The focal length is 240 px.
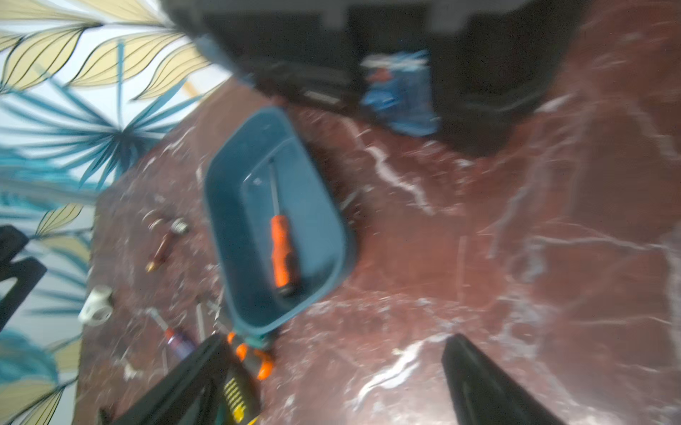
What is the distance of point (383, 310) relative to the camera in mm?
265

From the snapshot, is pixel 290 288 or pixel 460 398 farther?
pixel 290 288

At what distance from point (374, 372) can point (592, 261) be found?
214 millimetres

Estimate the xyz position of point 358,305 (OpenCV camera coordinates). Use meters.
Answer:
(0.020, 0.100, 0.278)

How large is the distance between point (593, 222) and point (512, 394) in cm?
21.6

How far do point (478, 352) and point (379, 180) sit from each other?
22.7cm

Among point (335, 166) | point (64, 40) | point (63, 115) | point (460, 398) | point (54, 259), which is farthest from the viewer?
point (54, 259)

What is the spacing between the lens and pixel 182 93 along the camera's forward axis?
0.530 m

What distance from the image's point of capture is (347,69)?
0.601 feet

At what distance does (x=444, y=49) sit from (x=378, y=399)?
28.8 centimetres

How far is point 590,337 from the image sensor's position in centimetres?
19.2

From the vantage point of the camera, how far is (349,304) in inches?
11.16

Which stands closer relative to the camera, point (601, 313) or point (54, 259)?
point (601, 313)

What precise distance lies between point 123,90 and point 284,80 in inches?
18.65

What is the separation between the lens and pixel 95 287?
594 mm

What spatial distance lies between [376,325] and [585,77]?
297 mm

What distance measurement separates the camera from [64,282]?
24.87 inches

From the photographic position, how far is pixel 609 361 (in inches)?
7.30

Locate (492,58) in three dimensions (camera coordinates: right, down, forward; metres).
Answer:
(0.077, -0.073, 0.123)

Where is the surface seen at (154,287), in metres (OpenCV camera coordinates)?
(-0.373, 0.139, 0.473)

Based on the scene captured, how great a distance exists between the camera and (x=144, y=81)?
19.23 inches

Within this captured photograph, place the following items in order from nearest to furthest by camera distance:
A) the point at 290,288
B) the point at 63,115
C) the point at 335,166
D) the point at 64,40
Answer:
1. the point at 290,288
2. the point at 335,166
3. the point at 64,40
4. the point at 63,115

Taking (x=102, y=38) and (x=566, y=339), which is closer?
(x=566, y=339)
